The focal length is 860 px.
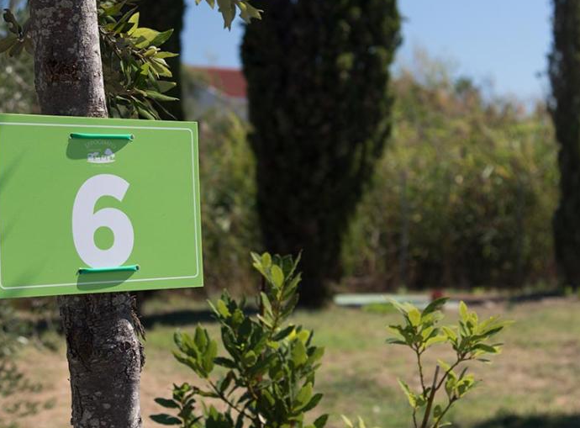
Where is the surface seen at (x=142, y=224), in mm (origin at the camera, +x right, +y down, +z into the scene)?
(-290, 20, 1687)

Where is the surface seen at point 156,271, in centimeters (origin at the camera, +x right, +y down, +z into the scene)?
(-26, 11, 169)

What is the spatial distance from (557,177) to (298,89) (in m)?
4.43

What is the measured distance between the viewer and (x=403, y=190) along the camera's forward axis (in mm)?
11760

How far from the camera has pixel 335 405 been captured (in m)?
5.62

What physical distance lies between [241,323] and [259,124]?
7451mm

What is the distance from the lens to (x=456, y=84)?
25.2 metres

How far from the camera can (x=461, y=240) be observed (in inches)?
475

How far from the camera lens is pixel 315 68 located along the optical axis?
30.9ft

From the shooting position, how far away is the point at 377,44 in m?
9.76

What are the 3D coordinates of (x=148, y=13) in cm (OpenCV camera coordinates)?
(-147, -208, 885)

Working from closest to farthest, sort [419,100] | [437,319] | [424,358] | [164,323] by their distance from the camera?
[437,319]
[424,358]
[164,323]
[419,100]

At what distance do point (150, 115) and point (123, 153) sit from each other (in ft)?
0.70

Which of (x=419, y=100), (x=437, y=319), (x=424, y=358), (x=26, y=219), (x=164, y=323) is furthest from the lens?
(x=419, y=100)

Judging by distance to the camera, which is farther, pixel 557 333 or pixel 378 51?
pixel 378 51

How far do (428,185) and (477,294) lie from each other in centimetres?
173

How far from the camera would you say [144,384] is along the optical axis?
6158 mm

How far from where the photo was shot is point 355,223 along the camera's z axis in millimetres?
9961

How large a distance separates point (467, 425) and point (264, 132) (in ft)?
17.1

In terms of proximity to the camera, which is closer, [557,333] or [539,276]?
[557,333]

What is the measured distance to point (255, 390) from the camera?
2388mm

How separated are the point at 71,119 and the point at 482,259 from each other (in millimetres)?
11000

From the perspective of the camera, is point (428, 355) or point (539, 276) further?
point (539, 276)
